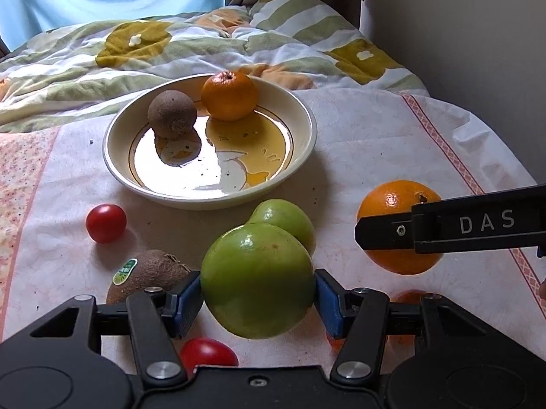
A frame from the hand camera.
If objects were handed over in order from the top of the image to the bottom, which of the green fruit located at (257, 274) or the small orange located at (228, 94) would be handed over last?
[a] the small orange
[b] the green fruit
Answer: [b] the green fruit
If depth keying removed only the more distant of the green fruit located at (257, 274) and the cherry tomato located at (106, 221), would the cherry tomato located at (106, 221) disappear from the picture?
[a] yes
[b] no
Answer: [a] yes
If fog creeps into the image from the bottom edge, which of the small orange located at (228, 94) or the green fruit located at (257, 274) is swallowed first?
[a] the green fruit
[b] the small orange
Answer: [a] the green fruit
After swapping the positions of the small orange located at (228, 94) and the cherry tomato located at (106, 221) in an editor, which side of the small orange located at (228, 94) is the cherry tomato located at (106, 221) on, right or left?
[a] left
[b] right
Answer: [b] right
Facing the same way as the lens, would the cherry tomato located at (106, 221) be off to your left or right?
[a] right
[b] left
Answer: [b] left
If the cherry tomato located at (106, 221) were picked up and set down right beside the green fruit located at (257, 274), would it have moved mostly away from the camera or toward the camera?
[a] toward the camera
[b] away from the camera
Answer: [a] toward the camera
